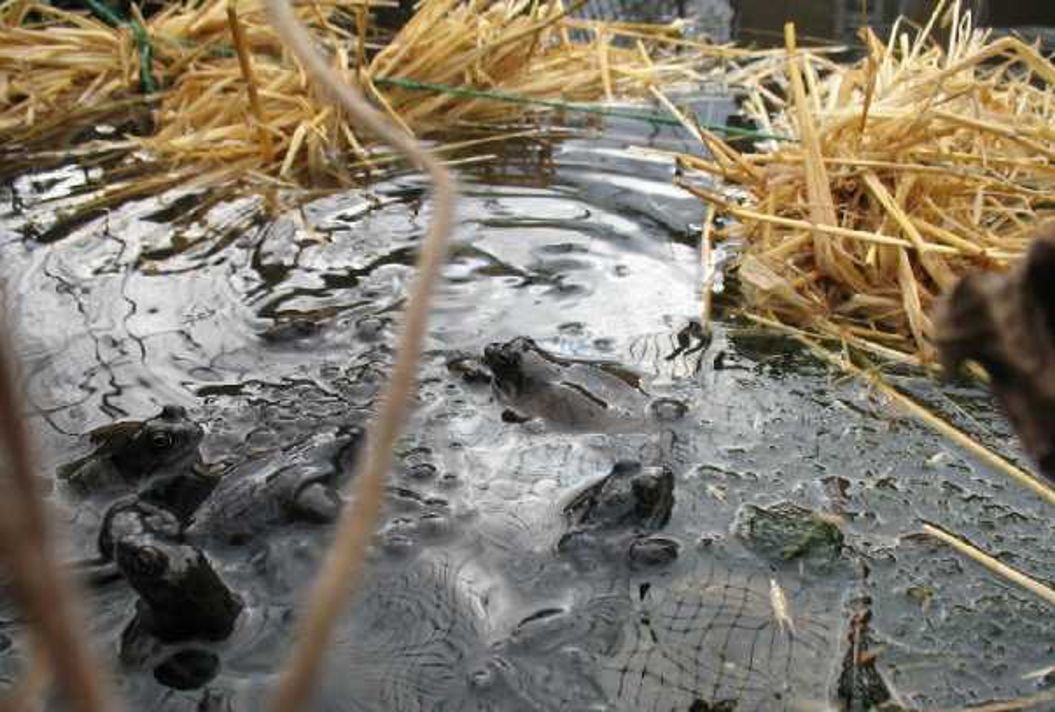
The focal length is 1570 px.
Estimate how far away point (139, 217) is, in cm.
78.7
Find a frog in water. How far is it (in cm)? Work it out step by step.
Location: (571, 390)
Edges: (483, 361), (681, 417)
Size in pixels = √((681 − 483)² + (417 − 361)²) = 206 px
Real size ≈ 7.9 cm
Depth = focal length × real size / size in pixels = 1570 × 7.9 / 206 = 60.2 cm
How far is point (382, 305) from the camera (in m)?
0.684
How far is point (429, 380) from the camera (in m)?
0.625
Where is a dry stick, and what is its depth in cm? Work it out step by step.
Location: (812, 226)
Edges: (676, 184), (1012, 258)
Size in pixels = √((1012 − 676)² + (258 − 184)²) = 344 px
Real size ≈ 15.3 cm
Depth = focal length × real size / size in pixels = 1570 × 15.3 / 344 = 69.8 cm
